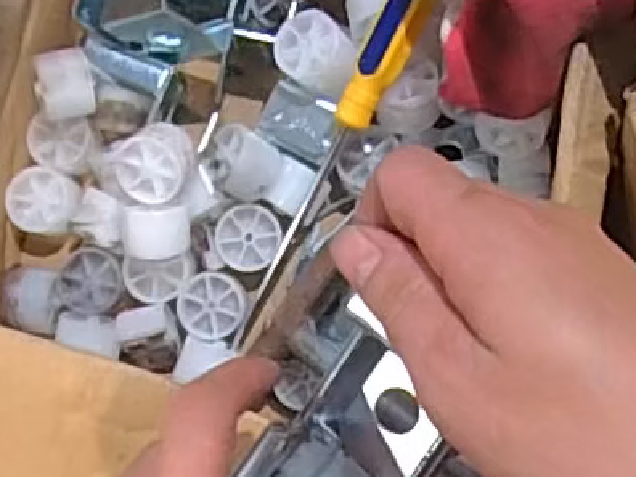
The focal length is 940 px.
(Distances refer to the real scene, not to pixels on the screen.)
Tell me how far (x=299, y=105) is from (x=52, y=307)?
0.535ft

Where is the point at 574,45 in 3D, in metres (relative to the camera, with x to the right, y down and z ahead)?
(0.107, -0.080, 0.389)

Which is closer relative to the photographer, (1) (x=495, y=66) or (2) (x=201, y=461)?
(2) (x=201, y=461)

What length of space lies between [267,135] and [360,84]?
0.186 ft

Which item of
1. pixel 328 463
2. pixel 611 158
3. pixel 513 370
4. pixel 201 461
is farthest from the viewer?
pixel 611 158

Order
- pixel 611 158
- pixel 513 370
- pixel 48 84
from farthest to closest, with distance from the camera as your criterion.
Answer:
pixel 48 84, pixel 611 158, pixel 513 370

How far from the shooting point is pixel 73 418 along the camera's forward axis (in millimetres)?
397

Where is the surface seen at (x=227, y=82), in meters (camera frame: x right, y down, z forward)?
(-0.051, -0.087, 0.522)

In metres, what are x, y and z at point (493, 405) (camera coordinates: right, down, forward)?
(0.041, 0.038, 0.216)

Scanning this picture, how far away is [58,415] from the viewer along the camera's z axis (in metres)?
0.40

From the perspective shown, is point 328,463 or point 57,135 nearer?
point 328,463

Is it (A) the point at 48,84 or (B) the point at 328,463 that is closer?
(B) the point at 328,463

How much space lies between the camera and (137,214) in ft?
1.51

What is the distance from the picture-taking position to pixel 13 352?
0.39 meters

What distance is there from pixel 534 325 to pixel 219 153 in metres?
0.28

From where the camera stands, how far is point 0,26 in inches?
17.52

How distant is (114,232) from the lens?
18.73 inches

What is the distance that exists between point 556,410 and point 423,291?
4.9 cm

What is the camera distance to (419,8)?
1.427 feet

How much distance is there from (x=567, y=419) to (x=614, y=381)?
0.044 ft

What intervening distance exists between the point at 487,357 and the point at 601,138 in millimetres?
199

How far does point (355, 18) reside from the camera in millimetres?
475

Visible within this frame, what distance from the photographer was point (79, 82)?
1.537ft
